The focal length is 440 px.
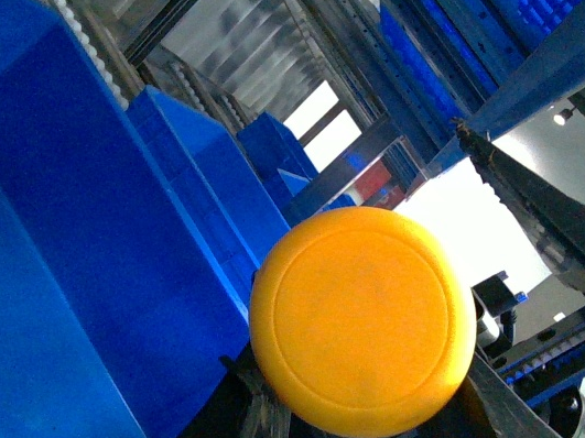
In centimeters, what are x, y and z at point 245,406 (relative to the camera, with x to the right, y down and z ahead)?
(-0.7, 3.0, 6.9)

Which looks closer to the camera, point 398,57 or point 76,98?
point 76,98

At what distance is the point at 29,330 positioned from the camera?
0.421 meters

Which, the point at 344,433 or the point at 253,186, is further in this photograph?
the point at 253,186

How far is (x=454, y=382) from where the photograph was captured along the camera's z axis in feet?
0.225

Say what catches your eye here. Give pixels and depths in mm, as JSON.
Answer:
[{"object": "yellow button", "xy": [361, 322], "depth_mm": 70}]

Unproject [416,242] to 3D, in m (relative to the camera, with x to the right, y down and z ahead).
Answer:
(0.021, 0.004, 0.072)

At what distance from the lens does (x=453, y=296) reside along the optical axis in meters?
0.070

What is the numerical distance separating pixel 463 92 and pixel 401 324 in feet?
1.768

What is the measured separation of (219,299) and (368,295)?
40.0 centimetres

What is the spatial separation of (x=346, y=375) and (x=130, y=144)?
46.1cm

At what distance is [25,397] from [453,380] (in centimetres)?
42.3

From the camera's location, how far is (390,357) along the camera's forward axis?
2.70 inches

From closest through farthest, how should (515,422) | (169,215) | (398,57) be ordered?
1. (515,422)
2. (169,215)
3. (398,57)

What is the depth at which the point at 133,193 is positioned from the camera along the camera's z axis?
478 mm

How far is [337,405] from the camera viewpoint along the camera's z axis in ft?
0.223

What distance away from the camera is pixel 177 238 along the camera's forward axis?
466 millimetres

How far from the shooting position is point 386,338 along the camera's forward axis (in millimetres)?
69
